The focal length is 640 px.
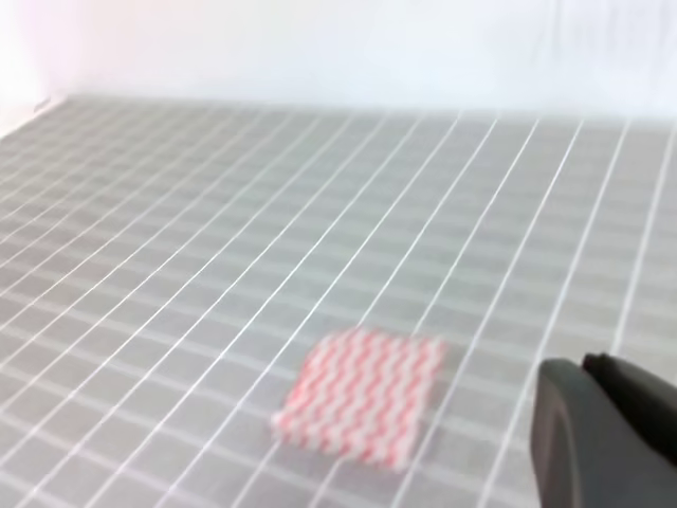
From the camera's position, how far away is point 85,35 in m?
1.03

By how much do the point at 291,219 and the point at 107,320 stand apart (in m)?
0.22

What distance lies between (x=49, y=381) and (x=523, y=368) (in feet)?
1.26

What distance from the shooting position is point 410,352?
0.51m

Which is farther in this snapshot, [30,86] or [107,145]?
[30,86]

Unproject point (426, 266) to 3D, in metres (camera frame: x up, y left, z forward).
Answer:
(0.006, -0.092, 0.595)

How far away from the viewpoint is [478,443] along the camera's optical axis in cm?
42.7

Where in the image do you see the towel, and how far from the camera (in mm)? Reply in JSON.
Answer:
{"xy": [362, 397], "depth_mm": 476}

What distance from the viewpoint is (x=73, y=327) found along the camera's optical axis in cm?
60.1

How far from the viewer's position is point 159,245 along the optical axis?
0.69 meters

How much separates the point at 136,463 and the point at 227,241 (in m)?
0.28

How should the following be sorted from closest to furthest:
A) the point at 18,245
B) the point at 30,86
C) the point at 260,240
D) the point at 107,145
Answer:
the point at 260,240, the point at 18,245, the point at 107,145, the point at 30,86

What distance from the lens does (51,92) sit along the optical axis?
113.7cm

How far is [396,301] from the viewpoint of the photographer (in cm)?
56.1

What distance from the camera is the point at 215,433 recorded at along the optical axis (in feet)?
1.55

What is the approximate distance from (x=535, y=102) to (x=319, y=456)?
52.4 cm

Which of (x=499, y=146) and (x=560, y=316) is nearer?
(x=560, y=316)

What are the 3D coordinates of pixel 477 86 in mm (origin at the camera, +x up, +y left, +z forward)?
(226, -183, 785)
